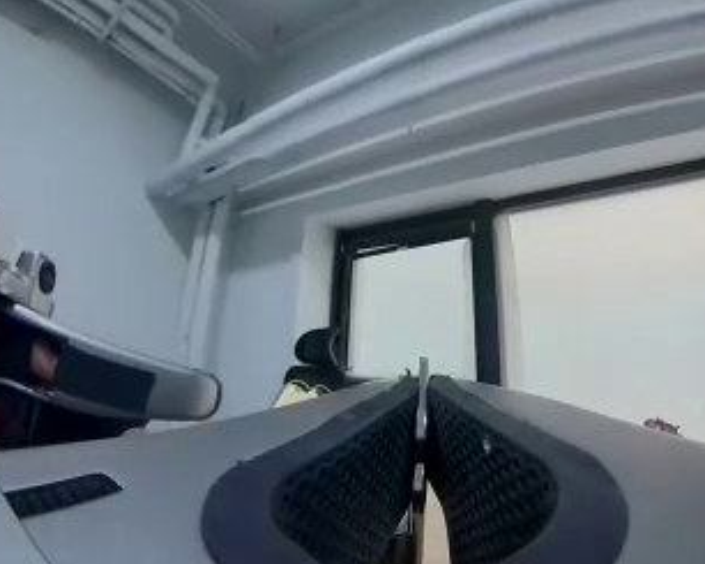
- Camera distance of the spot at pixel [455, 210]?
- 1.66 metres.
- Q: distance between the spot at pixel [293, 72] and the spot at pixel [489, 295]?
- 2.03 metres.
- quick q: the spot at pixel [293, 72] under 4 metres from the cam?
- Yes.
